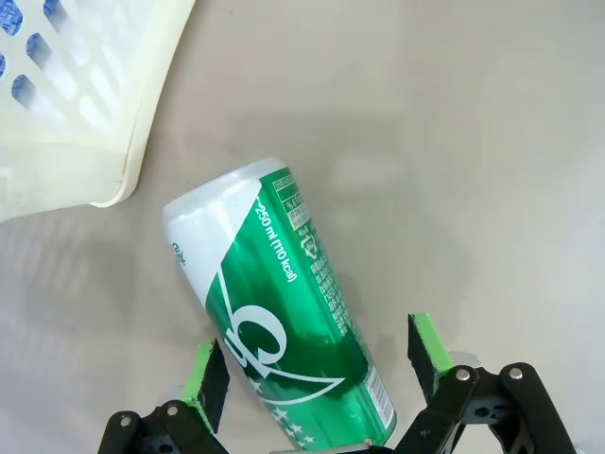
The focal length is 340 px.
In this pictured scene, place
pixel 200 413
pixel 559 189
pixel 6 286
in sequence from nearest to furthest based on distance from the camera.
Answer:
pixel 200 413 < pixel 6 286 < pixel 559 189

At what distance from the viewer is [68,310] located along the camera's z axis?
14.3 centimetres

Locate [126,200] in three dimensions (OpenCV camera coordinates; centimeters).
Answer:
(-7.6, -1.5, 13.9)

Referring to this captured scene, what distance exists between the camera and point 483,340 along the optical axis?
17.9 cm

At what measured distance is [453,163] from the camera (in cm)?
16.1

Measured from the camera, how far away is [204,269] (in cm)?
11.1

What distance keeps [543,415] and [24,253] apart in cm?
22.3

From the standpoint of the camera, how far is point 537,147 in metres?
0.169

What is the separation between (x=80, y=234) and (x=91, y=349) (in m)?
0.060

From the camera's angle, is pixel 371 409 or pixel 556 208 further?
pixel 556 208

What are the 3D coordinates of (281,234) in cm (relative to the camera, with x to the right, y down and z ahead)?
(-0.5, 0.0, 10.9)

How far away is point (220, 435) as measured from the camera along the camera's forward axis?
0.162 m

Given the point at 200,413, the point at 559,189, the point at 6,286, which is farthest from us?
the point at 559,189

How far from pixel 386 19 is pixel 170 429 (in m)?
0.194

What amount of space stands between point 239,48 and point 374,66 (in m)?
0.064

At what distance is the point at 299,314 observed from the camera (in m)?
0.111

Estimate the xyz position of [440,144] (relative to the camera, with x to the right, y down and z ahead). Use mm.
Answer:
(72, -45, 159)

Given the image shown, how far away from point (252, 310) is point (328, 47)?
121 mm

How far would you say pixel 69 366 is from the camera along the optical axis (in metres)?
0.147

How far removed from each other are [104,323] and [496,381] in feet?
0.553

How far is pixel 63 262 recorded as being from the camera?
0.140 m

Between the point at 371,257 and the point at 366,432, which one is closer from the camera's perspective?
the point at 366,432

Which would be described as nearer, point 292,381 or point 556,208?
point 292,381
